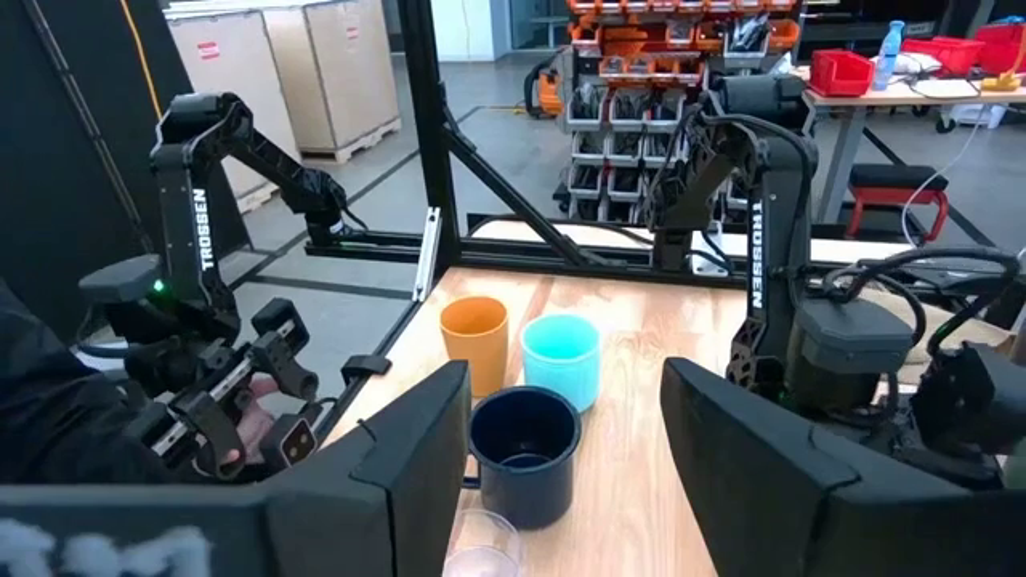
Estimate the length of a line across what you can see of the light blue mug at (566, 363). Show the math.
Actual size ≈ 7.6 cm
Endpoints: (525, 363), (598, 363)
Size in pixels = 598 − 525 = 73 px
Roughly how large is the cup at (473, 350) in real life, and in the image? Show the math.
Actual size ≈ 11.2 cm
Endpoints: (473, 297), (473, 396)
Size in pixels = 396 − 297 = 99 px
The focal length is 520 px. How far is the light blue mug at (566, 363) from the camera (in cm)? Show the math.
Distance from the camera = focal length × actual size / size in pixels = 520 × 7.6 / 73 = 54.1 cm
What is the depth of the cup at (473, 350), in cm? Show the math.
Distance from the camera = focal length × actual size / size in pixels = 520 × 11.2 / 99 = 58.8 cm
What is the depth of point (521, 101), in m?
5.121
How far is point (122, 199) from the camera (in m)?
2.131
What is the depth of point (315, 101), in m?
3.682
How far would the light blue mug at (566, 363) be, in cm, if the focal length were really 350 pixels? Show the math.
Distance from the camera = focal length × actual size / size in pixels = 350 × 7.6 / 73 = 36.4 cm
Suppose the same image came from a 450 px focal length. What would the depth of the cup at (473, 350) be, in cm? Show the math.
Distance from the camera = focal length × actual size / size in pixels = 450 × 11.2 / 99 = 50.9 cm
